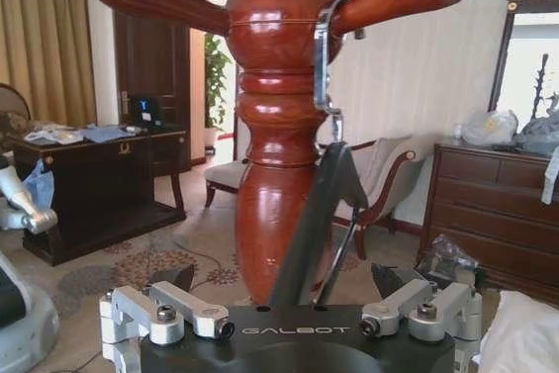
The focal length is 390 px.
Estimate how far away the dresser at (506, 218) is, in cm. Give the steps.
Physical size ≈ 89.6 cm
Edges: (496, 284), (517, 153)
Apparent size = √((517 − 496)² + (284 − 153)²) = 133 px
Distance from the camera = focal length × physical size ÷ apparent size = 390 × 89.6 ÷ 133 = 262.7 cm
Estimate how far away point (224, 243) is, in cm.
303.2
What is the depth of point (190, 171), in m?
5.005
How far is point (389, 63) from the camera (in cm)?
320.2
